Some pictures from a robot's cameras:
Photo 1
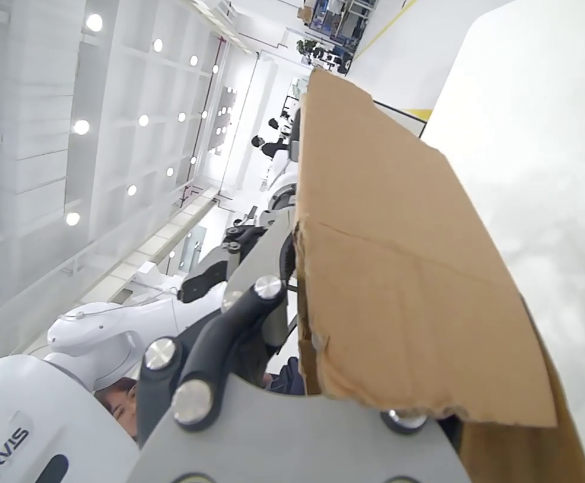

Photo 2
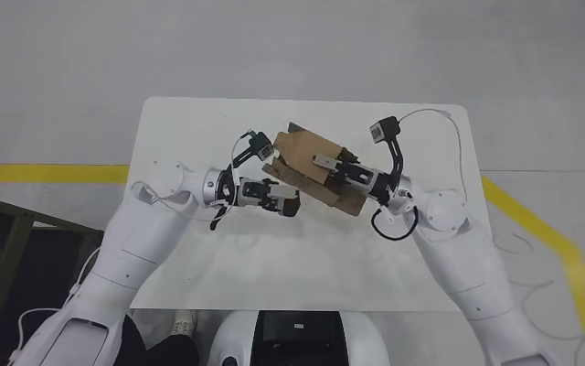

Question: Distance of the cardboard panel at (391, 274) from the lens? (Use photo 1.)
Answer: 0.07 m

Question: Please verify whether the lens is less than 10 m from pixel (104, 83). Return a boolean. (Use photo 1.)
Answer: true

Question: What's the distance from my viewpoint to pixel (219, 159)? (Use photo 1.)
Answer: 7.31 m

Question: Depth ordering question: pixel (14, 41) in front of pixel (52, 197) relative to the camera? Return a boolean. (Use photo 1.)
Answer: true

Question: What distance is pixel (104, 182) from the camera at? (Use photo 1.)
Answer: 5.24 m

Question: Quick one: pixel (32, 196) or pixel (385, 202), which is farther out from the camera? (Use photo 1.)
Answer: pixel (32, 196)

